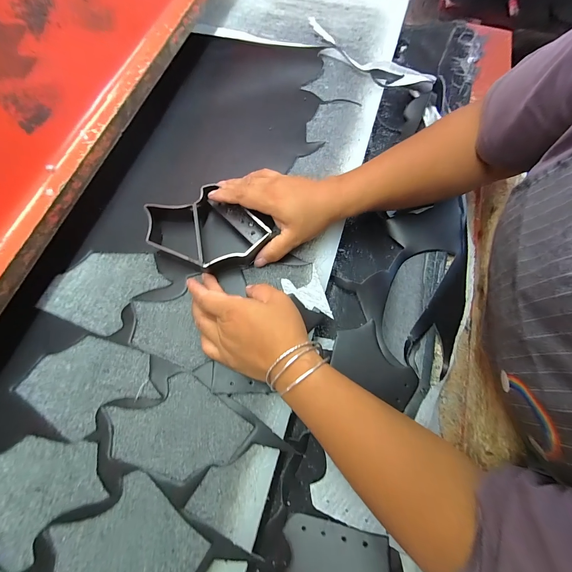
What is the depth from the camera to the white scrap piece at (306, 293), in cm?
33.6
